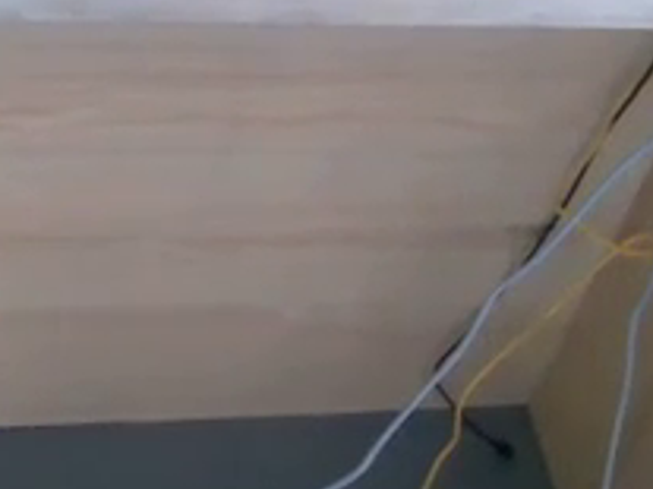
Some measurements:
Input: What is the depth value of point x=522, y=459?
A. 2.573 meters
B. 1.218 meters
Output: B.
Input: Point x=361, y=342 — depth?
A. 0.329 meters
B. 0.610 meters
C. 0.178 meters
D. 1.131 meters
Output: D.
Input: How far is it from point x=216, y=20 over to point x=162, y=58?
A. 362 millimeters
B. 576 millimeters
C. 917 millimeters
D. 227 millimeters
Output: B.
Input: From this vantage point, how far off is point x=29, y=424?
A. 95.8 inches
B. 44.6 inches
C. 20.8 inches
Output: B.
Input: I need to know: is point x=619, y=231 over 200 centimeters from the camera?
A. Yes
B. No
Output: B.
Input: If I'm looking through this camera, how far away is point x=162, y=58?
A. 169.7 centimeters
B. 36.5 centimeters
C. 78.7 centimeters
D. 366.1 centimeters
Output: C.
